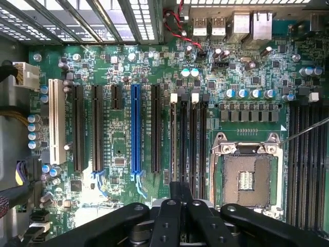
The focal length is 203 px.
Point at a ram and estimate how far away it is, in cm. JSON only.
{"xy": [173, 139], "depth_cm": 21.2}
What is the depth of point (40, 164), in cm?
21.2
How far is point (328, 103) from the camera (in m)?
0.199
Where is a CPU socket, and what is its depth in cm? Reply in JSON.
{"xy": [246, 177], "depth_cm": 21.2}
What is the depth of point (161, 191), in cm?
21.7
